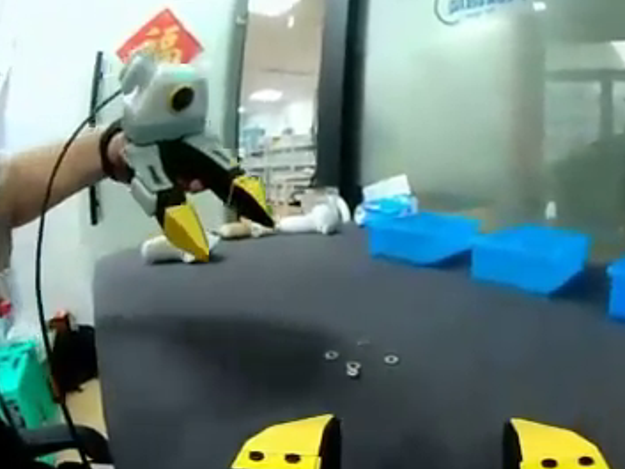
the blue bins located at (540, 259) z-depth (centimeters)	35.2
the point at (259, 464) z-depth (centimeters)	8.0
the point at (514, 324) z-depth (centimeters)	29.5
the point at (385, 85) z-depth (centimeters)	92.6
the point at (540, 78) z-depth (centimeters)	56.6
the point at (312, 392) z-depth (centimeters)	22.9
